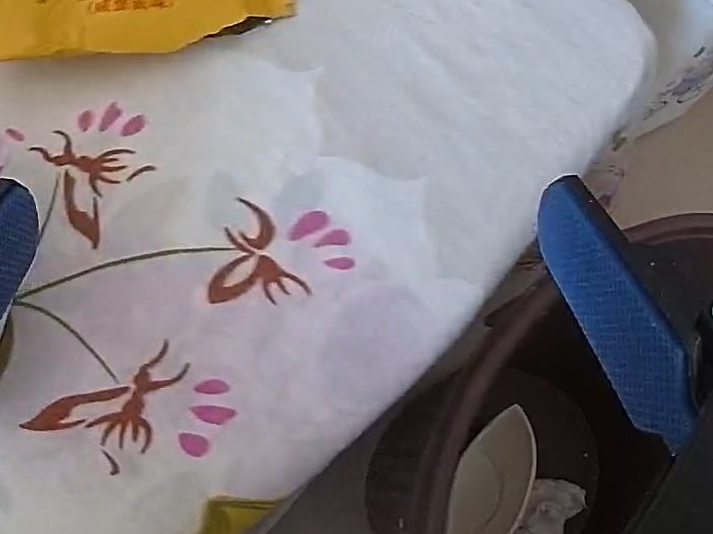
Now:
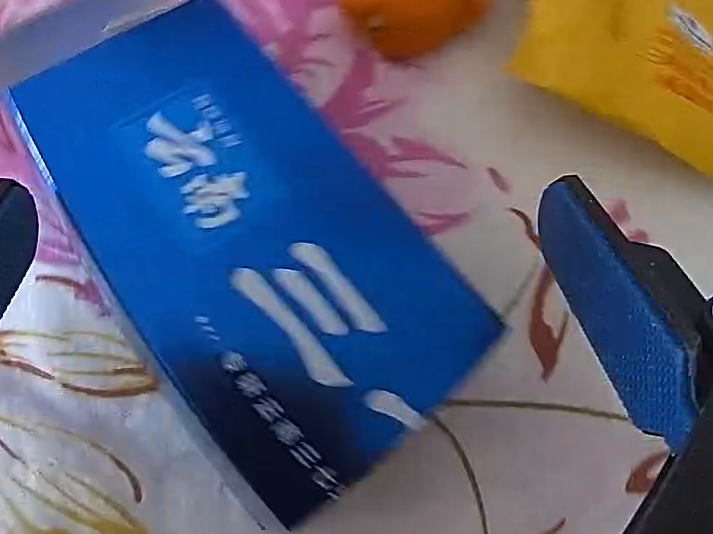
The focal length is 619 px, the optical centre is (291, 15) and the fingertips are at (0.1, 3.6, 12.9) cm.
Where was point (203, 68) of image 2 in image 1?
out of view
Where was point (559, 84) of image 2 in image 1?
[13, 53]
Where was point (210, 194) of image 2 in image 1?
out of view
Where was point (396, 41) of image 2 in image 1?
out of view
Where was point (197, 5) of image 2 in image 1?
out of view
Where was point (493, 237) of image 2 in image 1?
[22, 172]
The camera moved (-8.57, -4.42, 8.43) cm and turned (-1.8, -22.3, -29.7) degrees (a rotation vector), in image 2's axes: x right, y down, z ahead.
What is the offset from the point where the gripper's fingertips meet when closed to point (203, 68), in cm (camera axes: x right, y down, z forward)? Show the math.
Same point in image 1: out of view, so can't triangulate
Depth ~ 13.5 cm
Right of the camera = (x - centre x) * depth / focal length = (203 - 291) * 13.5 / 619 = -1.9 cm
Down from the camera = (y - centre y) * depth / focal length = (68 - 15) * 13.5 / 619 = 1.2 cm
Offset = (right, down, depth) - fingertips = (-1.9, 1.2, 13.5) - (0.1, 3.6, 12.9) = (-2.0, -2.4, 0.6) cm
Between the fingers? no
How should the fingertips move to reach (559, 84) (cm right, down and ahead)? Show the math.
Same point in image 1: (13, 53)
Lens distortion: too large to triangulate
Depth ~ 16.1 cm
Right of the camera ~ 7.5 cm
Down from the camera ~ 1.9 cm
Offset = (right, down, depth) - fingertips = (7.5, 1.9, 16.1) - (0.1, 3.6, 12.9) = (7.4, -1.7, 3.2) cm
Between the fingers? no
